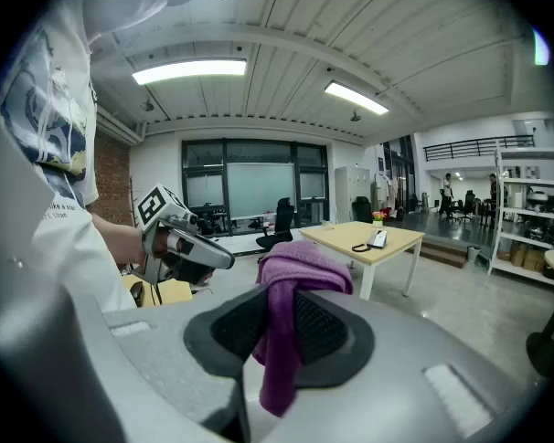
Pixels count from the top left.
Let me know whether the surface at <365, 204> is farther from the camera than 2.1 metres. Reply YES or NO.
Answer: YES
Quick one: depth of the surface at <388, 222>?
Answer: The camera depth at the surface at <388, 222> is 3.43 metres.
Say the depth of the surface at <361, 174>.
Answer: In this image, the depth of the surface at <361, 174> is roughly 2.86 metres.
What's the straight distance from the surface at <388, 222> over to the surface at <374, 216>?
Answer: The surface at <388, 222> and the surface at <374, 216> sit about 2.96 metres from each other.
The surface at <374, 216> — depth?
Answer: From where the picture was taken, the surface at <374, 216> is about 1.43 metres away.
